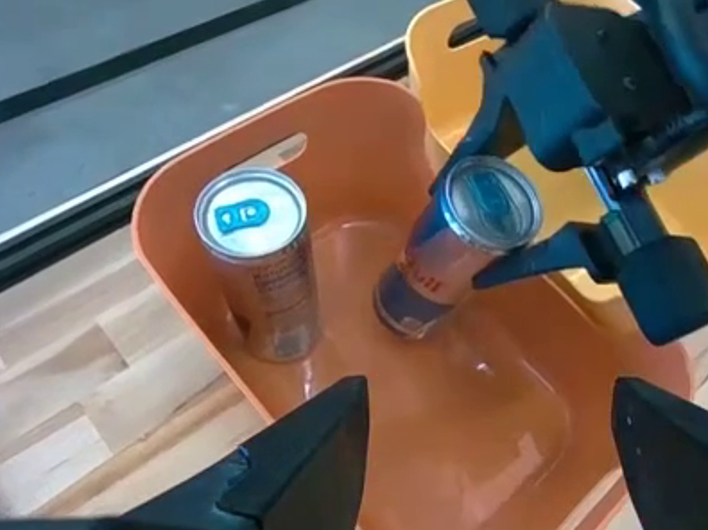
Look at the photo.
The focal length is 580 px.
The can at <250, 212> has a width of 0.046 m.
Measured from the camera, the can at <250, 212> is 0.277 m away.
